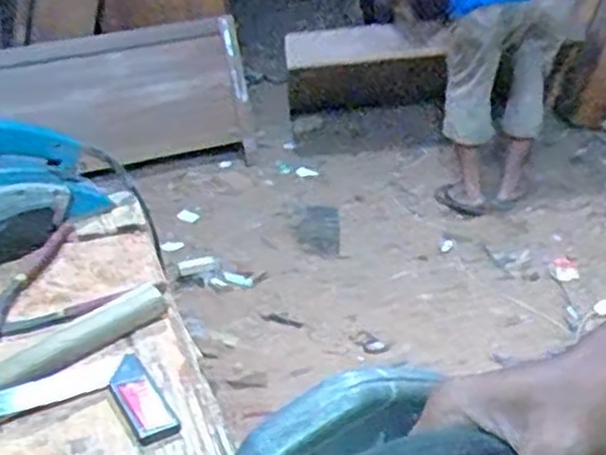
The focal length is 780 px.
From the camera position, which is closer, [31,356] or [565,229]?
[31,356]

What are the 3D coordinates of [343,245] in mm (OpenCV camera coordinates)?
(136, 61, 2623)

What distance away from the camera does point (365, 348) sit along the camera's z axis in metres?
2.030

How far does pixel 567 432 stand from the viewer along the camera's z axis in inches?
12.77

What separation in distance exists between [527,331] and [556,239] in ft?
1.990

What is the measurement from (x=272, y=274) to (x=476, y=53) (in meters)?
0.956

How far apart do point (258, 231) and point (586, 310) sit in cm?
110.4

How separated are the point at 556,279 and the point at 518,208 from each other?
1.737 ft

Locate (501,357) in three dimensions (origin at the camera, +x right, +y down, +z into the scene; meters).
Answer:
(0.505, 0.330, 2.024)

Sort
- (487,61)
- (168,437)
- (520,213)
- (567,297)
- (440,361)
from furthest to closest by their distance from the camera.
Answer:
(520,213), (487,61), (567,297), (440,361), (168,437)

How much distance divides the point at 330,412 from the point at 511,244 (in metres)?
2.309

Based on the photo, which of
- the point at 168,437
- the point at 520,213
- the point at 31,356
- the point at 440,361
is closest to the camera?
the point at 168,437

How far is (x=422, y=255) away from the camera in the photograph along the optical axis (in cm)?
258.1

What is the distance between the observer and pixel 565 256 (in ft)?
8.122

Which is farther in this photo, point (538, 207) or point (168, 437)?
point (538, 207)

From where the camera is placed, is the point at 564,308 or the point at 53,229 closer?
the point at 53,229

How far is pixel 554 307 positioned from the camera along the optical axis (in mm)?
2198

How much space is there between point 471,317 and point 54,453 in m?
1.613

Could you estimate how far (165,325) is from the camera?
2.884 ft

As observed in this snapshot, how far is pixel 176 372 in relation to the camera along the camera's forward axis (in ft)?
2.685

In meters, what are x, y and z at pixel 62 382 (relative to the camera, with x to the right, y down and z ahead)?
(-0.249, 0.160, 0.801)

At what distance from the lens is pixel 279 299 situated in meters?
2.301

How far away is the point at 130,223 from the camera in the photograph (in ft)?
3.529
